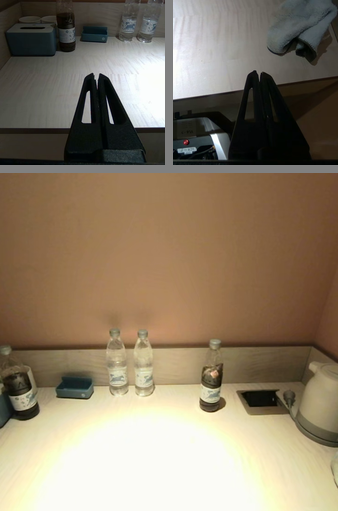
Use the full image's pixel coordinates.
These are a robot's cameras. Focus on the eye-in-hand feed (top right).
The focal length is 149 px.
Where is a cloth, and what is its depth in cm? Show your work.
Position in the image: (301, 25)
Edges: (277, 14), (323, 36)
Size in the image = sqrt((323 - 277)**2 + (36 - 14)**2) = 51 px
Actual size ~ 10.1 cm
Depth = focal length * actual size / size in the image = 149 * 10.1 / 51 = 29.5 cm
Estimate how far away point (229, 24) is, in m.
0.349
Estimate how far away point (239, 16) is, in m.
0.354
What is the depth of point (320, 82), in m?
0.335
